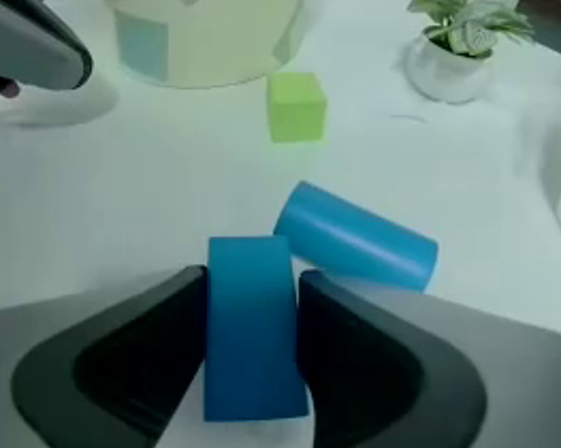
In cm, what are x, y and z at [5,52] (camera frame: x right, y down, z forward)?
(-13.4, -7.3, 10.9)

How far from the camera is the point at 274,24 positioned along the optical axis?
191 mm

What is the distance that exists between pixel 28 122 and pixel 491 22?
1.033ft

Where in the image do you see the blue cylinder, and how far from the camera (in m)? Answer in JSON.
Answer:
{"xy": [357, 237], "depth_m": 0.124}

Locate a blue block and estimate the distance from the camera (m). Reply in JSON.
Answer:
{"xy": [254, 325], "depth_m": 0.114}

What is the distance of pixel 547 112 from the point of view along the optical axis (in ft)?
0.71

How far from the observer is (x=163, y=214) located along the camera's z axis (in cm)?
15.5

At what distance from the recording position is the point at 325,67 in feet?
0.76

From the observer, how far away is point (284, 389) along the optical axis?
4.29 inches

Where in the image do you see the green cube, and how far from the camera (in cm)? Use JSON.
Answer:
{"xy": [295, 105], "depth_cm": 16.1}

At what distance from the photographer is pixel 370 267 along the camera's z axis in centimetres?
12.4

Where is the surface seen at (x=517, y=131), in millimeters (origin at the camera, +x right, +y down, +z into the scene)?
(173, -55, 201)

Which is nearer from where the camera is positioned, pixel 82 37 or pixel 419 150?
pixel 419 150

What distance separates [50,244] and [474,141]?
0.827 feet

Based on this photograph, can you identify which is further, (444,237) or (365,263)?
(444,237)

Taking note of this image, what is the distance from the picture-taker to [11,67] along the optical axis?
11.6 cm

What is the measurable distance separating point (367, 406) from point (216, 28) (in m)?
0.20

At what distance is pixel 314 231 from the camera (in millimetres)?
128

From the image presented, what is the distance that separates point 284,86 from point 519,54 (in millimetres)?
291

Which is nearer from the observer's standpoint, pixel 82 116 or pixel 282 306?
pixel 282 306
